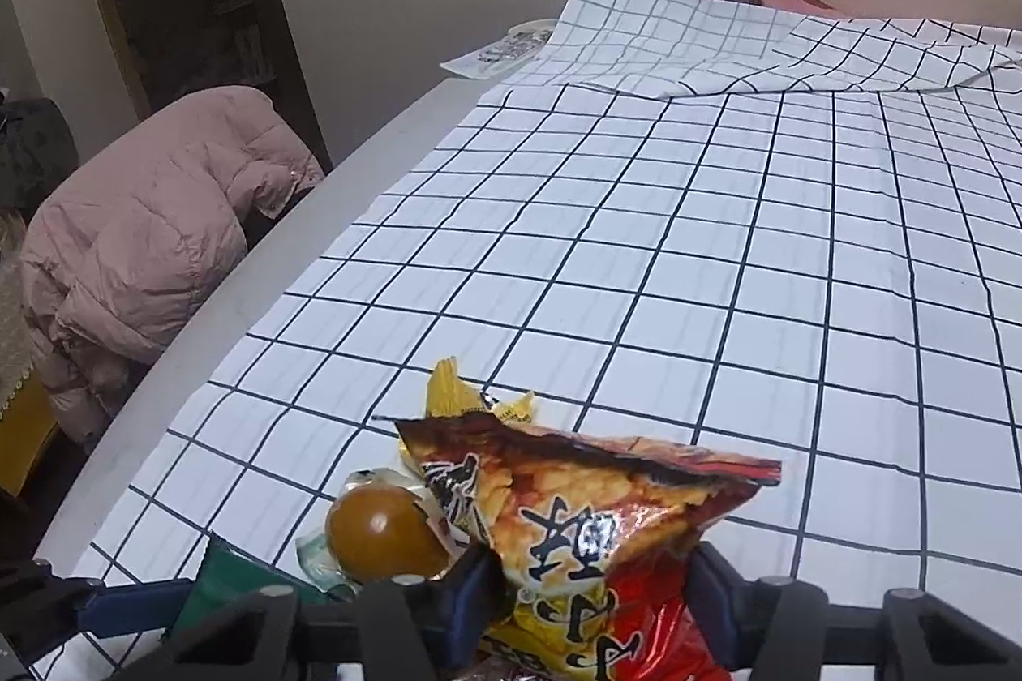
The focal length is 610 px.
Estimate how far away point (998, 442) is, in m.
0.219
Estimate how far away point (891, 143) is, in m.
0.407
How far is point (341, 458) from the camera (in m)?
0.247
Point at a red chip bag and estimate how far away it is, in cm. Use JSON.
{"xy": [590, 525], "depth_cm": 12.1}
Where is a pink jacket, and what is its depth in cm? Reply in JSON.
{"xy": [122, 254], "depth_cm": 62.3}
